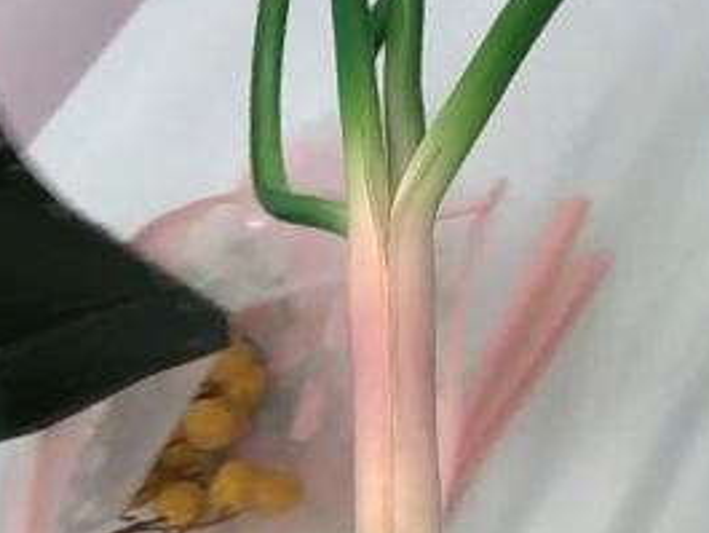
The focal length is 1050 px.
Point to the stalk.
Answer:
(397, 309)

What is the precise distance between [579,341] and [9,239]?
0.856 feet

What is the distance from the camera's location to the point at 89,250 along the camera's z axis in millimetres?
283

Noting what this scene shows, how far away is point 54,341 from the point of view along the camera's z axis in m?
0.281

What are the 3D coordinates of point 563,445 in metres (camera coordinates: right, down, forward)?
(0.086, 0.070, 0.420)

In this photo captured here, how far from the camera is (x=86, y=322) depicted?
0.288m

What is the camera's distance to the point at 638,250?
0.454 m

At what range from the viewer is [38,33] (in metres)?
0.798

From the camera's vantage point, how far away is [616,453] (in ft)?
1.331

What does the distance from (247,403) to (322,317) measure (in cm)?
6.5

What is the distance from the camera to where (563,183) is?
49.4 centimetres

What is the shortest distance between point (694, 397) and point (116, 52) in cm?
48.4

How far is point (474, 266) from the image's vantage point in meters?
0.492

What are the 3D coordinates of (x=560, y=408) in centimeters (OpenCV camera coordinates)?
(8.6, 5.6, 43.1)

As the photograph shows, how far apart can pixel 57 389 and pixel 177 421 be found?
103mm
